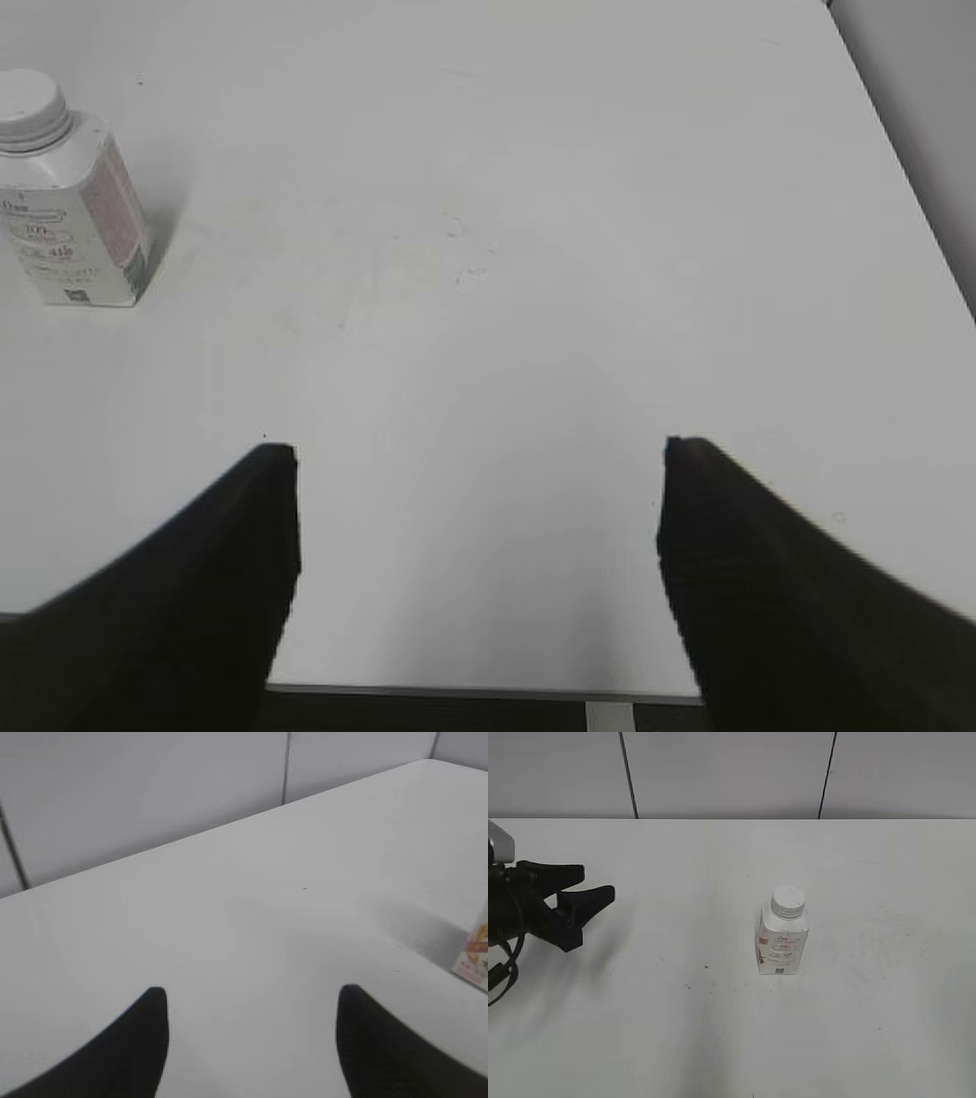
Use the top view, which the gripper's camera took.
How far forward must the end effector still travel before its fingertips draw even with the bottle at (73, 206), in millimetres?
266

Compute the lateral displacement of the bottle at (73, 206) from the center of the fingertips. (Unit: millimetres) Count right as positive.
-194

